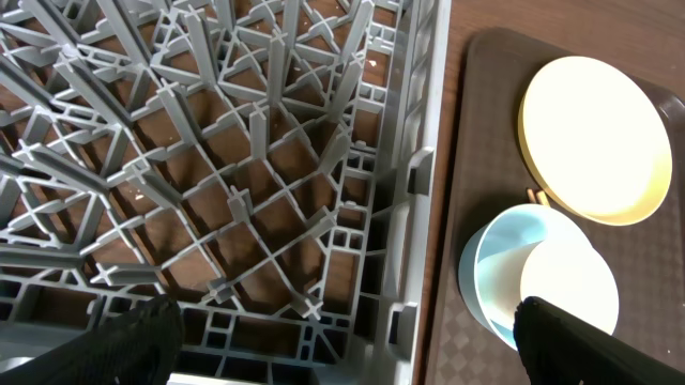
**Is the yellow plate @ [593, 138] right of the claw?**
yep

**quick one: does the dish rack @ [126, 230] move right or left to get to the light blue bowl @ [529, 224]?**
right

**The yellow plate @ [593, 138] is the goal; which way does the dish rack @ [126, 230] move relative to the camera: farther or closer?**
farther

**With the dish rack @ [126, 230] as the fixed target, is the yellow plate @ [593, 138] moved down or up in the image?**
down

**To be placed on the yellow plate @ [593, 138], does the light blue bowl @ [529, 224] have to go down or up in the frame?**
up

